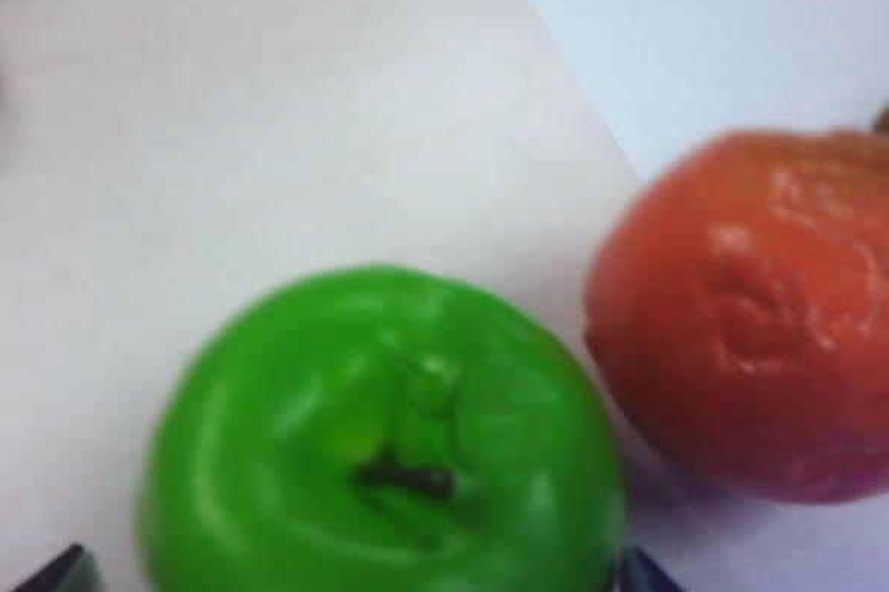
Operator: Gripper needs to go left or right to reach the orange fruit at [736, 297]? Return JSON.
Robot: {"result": "right"}
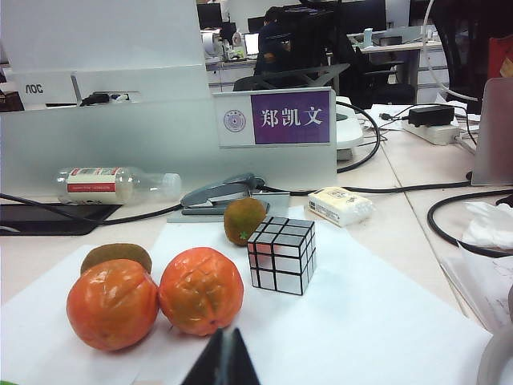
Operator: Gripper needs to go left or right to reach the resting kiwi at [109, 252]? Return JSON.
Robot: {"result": "left"}
